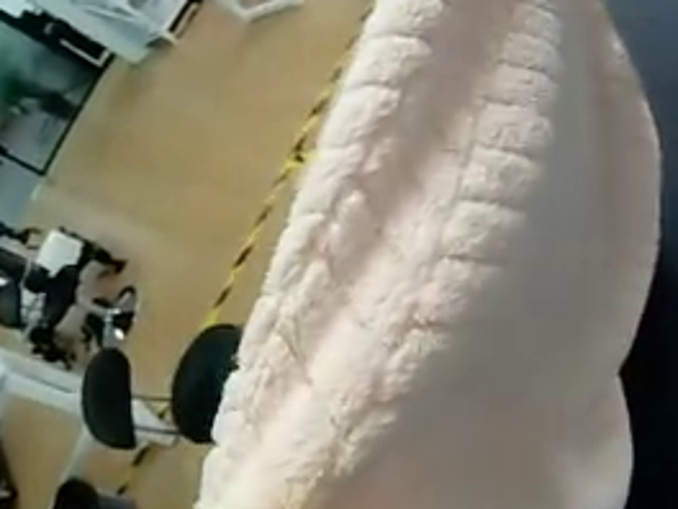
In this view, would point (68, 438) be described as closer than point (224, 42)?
Yes

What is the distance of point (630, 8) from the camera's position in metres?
0.517

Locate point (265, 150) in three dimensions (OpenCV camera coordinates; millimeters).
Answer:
(-298, -446, 2286)

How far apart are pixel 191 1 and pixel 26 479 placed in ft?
11.666

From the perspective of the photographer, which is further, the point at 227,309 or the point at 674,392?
the point at 227,309

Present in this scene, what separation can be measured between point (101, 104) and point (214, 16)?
147.5 cm

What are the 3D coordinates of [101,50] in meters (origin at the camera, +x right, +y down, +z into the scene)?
(-2.082, -1.981, 4.483)

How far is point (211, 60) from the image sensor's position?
10.191 feet

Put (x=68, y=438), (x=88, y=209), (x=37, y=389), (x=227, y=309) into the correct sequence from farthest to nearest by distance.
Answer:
(x=88, y=209)
(x=68, y=438)
(x=227, y=309)
(x=37, y=389)

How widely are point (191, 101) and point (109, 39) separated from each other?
145.1cm

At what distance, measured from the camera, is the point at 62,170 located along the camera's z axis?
4.129m

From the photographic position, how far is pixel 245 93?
103.45 inches

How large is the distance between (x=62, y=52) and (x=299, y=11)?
2823 mm

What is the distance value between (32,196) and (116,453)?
3397mm

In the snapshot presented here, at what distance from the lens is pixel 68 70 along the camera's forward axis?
4375 mm

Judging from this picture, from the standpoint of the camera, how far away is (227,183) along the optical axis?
7.731ft

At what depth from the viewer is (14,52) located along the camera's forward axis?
4.007 metres

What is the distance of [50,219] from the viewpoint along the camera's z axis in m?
3.802

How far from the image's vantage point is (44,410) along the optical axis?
8.256 feet

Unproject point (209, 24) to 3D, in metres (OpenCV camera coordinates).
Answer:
(-0.801, -1.596, 3.425)

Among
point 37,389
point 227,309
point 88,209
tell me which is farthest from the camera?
point 88,209

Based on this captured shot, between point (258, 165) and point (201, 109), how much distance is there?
0.861 m

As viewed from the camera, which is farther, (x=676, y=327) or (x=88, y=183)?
(x=88, y=183)
